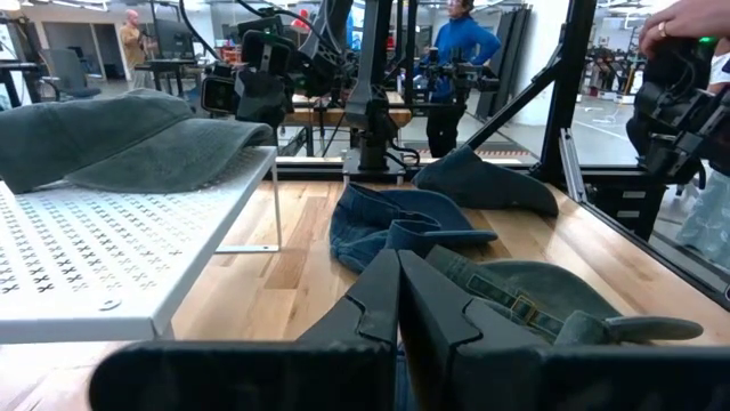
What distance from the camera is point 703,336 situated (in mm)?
362

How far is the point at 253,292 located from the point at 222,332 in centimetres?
6.7

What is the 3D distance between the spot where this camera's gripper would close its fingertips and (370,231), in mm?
405

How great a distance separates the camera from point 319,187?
732 mm

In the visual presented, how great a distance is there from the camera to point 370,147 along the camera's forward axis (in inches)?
29.08

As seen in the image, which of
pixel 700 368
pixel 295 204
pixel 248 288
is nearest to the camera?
pixel 700 368

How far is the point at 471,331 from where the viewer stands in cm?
6.1

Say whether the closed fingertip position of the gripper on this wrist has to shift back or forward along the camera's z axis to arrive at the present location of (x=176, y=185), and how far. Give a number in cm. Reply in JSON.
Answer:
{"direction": "forward", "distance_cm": 16.6}

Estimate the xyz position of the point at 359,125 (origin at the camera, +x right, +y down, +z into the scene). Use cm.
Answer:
(-1.5, -16.3, 72.2)

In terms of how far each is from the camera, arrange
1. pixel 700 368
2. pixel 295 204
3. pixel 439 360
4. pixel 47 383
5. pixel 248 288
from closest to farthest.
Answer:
pixel 700 368 < pixel 439 360 < pixel 47 383 < pixel 248 288 < pixel 295 204

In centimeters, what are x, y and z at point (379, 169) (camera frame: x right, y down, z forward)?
(2.4, -8.0, 76.0)

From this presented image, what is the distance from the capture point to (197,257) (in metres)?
0.190

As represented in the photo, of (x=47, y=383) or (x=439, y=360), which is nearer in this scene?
(x=439, y=360)

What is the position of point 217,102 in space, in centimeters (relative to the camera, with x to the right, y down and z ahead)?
(-19.5, -13.8, 47.8)

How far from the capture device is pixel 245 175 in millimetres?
313

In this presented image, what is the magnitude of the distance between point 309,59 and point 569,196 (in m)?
0.559

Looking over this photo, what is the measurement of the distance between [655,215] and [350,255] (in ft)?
2.792

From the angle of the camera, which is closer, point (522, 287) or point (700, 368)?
point (700, 368)

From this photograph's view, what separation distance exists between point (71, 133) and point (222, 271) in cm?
22.5

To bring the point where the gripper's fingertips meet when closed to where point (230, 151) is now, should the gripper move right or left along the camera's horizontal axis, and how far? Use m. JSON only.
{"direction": "left", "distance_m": 0.123}

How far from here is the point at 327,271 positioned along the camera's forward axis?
0.457m

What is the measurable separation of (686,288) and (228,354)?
58.0cm

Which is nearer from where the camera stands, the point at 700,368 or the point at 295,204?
the point at 700,368

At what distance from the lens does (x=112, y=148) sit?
0.941 ft

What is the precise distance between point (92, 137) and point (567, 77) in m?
0.743

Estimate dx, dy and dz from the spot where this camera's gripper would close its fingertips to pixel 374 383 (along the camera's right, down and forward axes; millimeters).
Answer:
(-9, -2, -74)

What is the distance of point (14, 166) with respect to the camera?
25.8cm
